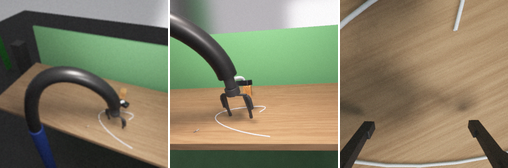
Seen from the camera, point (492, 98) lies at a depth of 0.152m.
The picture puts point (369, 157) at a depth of 0.147m.
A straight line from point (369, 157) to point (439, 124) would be 0.095m long.
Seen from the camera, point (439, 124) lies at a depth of 0.150m.
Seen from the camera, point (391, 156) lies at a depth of 0.151m.
